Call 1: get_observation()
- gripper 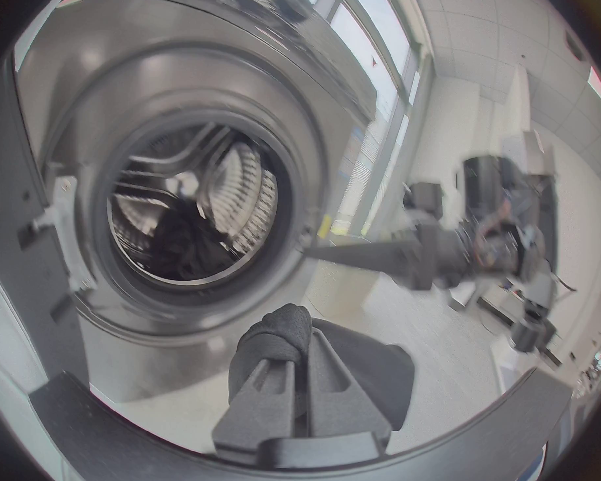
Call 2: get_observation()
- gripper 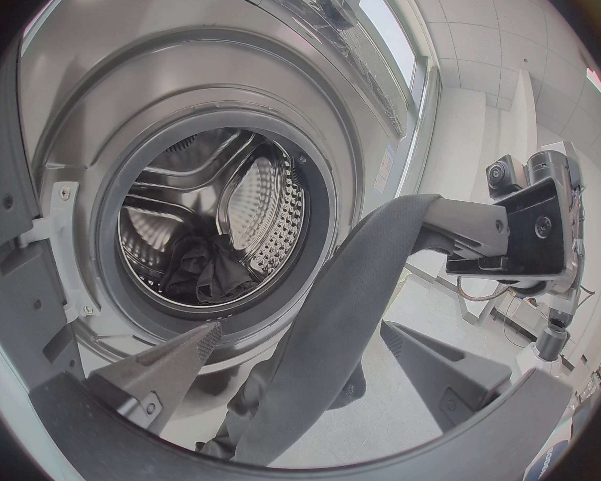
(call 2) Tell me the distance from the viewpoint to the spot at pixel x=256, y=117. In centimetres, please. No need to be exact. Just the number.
13
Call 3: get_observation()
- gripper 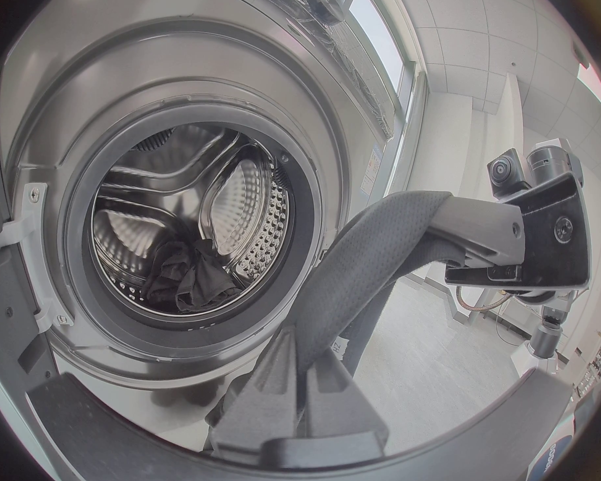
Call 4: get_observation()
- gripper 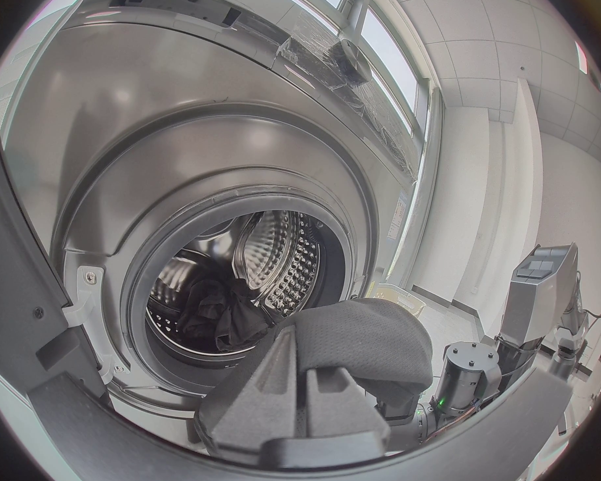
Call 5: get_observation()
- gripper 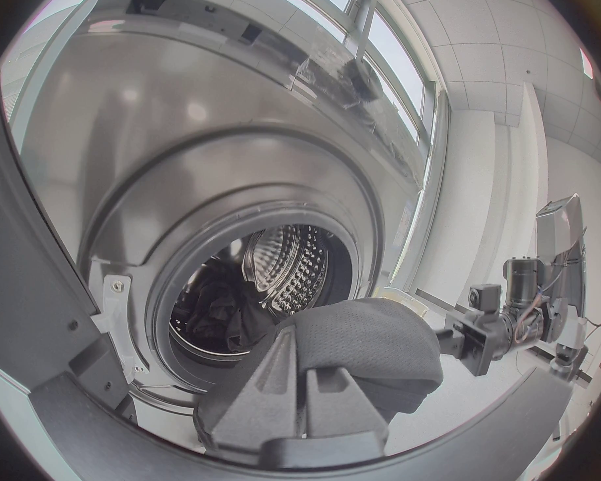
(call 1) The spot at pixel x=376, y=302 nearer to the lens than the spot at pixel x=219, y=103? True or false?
false
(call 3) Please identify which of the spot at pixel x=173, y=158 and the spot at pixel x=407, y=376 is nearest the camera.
spot at pixel x=173, y=158
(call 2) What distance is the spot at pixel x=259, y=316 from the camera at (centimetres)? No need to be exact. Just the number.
29
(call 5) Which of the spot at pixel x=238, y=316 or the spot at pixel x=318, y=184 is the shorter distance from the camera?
spot at pixel x=318, y=184
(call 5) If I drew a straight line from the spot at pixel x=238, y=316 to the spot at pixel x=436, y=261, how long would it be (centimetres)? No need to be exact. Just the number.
234
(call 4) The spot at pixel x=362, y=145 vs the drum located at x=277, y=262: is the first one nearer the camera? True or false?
true
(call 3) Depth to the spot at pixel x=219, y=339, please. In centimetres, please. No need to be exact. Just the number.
23
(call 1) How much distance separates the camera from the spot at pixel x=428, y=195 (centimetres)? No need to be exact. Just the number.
13
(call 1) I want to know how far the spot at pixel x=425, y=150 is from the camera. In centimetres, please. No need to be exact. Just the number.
171
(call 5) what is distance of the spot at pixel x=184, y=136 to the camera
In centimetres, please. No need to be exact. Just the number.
9
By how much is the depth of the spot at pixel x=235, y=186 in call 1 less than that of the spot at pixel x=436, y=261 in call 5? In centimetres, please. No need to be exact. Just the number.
127
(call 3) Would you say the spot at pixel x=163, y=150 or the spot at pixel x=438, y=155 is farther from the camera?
spot at pixel x=438, y=155
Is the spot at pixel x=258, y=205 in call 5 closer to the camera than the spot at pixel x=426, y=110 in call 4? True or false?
true
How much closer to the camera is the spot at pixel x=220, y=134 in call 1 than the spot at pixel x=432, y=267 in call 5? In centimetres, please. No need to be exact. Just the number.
143
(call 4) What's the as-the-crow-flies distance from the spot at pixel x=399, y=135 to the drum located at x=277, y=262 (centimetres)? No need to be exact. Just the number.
48
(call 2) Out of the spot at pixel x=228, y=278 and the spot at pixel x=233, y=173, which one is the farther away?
spot at pixel x=233, y=173
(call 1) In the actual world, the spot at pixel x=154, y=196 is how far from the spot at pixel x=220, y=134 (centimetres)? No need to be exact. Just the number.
25
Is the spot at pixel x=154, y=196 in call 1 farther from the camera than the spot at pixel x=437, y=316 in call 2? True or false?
false
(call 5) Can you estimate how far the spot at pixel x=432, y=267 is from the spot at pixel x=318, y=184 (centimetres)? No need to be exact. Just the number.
236
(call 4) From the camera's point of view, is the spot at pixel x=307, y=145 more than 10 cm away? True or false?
true
